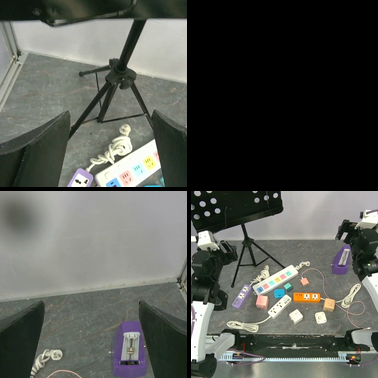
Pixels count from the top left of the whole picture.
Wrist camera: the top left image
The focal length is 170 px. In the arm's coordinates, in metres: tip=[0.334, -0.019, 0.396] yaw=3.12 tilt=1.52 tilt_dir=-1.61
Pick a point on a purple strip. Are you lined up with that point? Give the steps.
Purple strip: pixel (80, 180)
Going straight down, the gripper lands at: (81, 184)
Error right in the image ≈ -0.005 m
Error up in the image ≈ 0.006 m
Image right, in the arm's axes = (cos(yaw), sin(yaw)) = (cos(3.12), sin(3.12)) = (-1.000, 0.022)
Image up, in the arm's axes = (-sin(yaw), cos(yaw)) = (-0.022, -1.000)
Move = error right * image right + error up * image up = -0.005 * (-1.000, 0.022) + 0.006 * (-0.022, -1.000) = (0.005, -0.006) m
Goal = tip + move = (0.334, -0.019) + (0.005, -0.006) = (0.339, -0.025) m
Length of the move = sqrt(0.005^2 + (-0.006)^2) = 0.008 m
Lined up (within 0.02 m)? 0.008 < 0.02, so yes
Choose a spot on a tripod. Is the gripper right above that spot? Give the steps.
Tripod: pixel (119, 77)
Going straight down, the gripper lands at: (81, 184)
Error right in the image ≈ 0.039 m
Error up in the image ≈ 0.151 m
Image right, in the arm's axes = (cos(yaw), sin(yaw)) = (cos(3.12), sin(3.12)) = (-1.000, 0.022)
Image up, in the arm's axes = (-sin(yaw), cos(yaw)) = (-0.022, -1.000)
Move = error right * image right + error up * image up = 0.039 * (-1.000, 0.022) + 0.151 * (-0.022, -1.000) = (-0.042, -0.150) m
Goal = tip + move = (0.334, -0.019) + (-0.042, -0.150) = (0.292, -0.169) m
Length of the move = sqrt((-0.042)^2 + (-0.150)^2) = 0.156 m
Lined up (within 0.02 m)? 0.156 >= 0.02, so no
